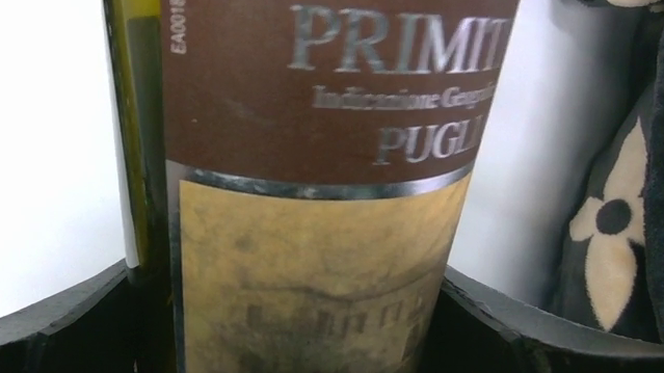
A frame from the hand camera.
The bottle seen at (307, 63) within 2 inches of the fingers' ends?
No
